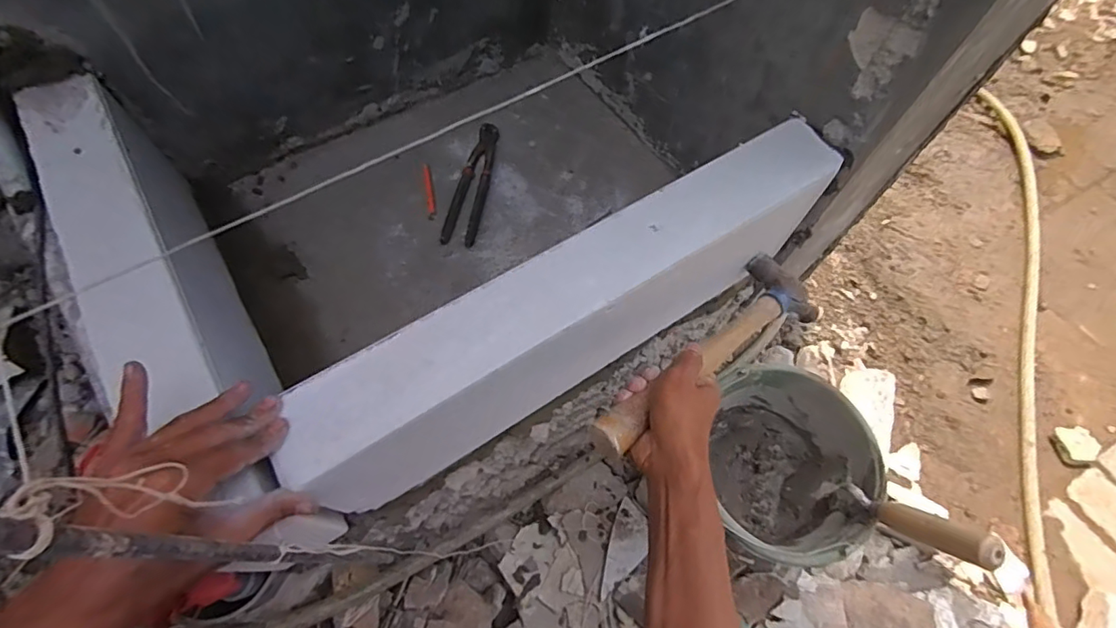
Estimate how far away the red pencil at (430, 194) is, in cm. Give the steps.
Edges: (426, 164), (433, 218)
Real size across the view ≈ 8.1 cm
Size in pixels = √((433 − 426)² + (218 − 164)²) = 54 px
Focal length ≈ 520 px
Distance = focal length × real size / size in pixels = 520 × 8.1 / 54 = 78.0 cm
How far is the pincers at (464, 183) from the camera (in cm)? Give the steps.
Edges: (486, 123), (446, 244)
Real size across the view ≈ 19.4 cm
Size in pixels = √((486 − 446)² + (244 − 123)²) = 127 px
Distance = focal length × real size / size in pixels = 520 × 19.4 / 127 = 79.4 cm
